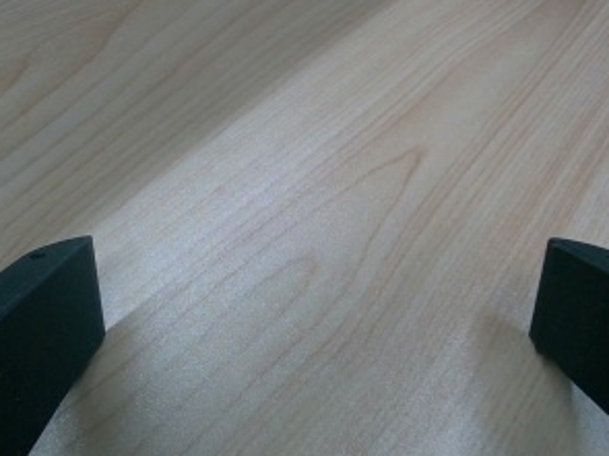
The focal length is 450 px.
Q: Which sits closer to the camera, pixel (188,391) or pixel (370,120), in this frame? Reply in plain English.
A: Pixel (188,391).
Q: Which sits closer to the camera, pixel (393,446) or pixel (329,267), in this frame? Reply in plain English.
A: Pixel (393,446).
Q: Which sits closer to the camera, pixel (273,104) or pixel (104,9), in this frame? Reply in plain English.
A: Pixel (273,104).
